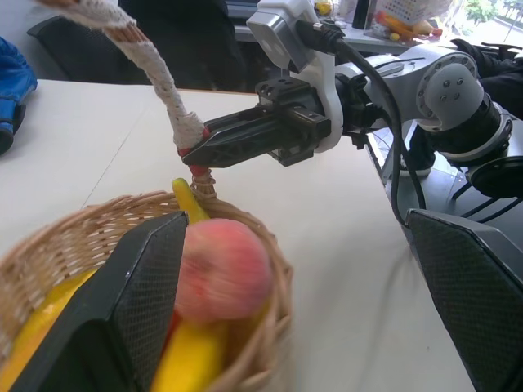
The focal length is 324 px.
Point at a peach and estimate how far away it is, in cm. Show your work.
Position in the image: (221, 269)
Endpoints: (218, 319), (235, 220)
Apparent size = √((235 − 218)² + (319 − 220)²) = 100 px
Actual size ≈ 5.9 cm
Depth = focal length × actual size ÷ apparent size = 324 × 5.9 ÷ 100 = 19.1 cm
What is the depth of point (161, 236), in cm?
8.0
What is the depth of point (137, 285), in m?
0.06
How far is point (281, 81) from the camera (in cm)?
24.4
